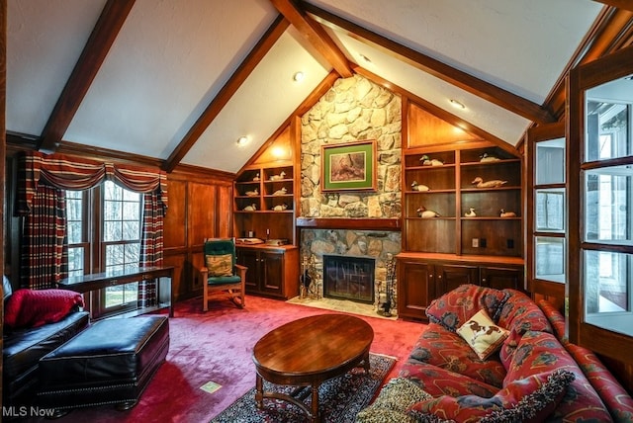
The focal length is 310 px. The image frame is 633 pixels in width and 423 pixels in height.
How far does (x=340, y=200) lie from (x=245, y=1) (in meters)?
3.02

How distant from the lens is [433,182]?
4.55 metres

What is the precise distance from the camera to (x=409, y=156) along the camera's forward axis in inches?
180

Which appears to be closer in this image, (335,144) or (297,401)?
(297,401)

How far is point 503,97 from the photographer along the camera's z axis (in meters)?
2.44

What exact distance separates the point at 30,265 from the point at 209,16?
3.30m

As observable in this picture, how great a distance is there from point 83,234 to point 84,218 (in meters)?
0.21

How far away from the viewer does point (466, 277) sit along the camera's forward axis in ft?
12.5

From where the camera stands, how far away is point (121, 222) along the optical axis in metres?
4.40

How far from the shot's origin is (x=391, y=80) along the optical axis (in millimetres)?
4395

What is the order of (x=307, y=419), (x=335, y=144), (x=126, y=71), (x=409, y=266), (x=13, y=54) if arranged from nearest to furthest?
(x=307, y=419) → (x=13, y=54) → (x=126, y=71) → (x=409, y=266) → (x=335, y=144)

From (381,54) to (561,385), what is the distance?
3273 millimetres

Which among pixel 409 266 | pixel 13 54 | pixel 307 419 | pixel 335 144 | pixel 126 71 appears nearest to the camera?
pixel 307 419

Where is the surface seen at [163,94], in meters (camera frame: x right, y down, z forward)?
(-1.86, -1.43, 3.72)

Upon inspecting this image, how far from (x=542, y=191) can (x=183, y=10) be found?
3.55 metres

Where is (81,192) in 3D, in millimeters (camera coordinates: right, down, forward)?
(-3036, -249, 3949)

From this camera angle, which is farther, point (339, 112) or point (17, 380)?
point (339, 112)

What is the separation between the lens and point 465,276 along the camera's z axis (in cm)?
382

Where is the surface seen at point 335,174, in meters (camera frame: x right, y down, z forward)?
(0.32, -0.62, 5.10)

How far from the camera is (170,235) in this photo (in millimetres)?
4910

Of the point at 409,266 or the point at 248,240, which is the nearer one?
the point at 409,266

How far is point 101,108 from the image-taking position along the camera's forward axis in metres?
3.50

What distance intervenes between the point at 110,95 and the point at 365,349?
3.72 metres
